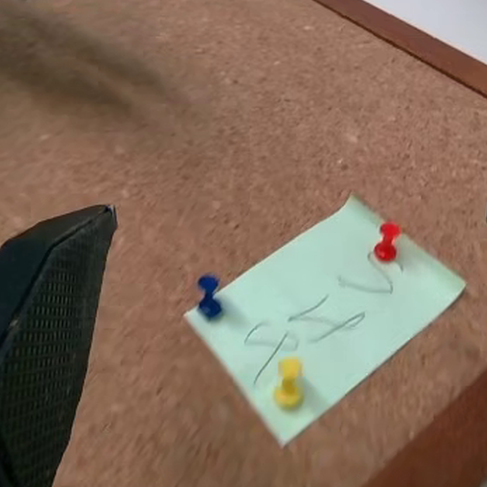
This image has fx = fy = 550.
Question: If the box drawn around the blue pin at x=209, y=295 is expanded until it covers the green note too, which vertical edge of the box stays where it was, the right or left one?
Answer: left

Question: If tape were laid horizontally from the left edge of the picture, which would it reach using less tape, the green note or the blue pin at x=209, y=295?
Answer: the blue pin

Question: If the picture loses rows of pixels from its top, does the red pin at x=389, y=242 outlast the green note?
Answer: no

